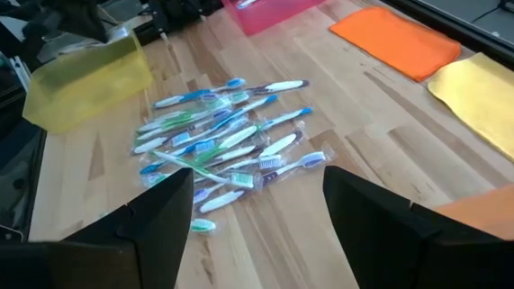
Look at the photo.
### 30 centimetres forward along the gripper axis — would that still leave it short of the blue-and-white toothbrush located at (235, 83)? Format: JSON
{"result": true}

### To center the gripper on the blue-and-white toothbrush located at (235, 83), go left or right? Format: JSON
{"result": "left"}

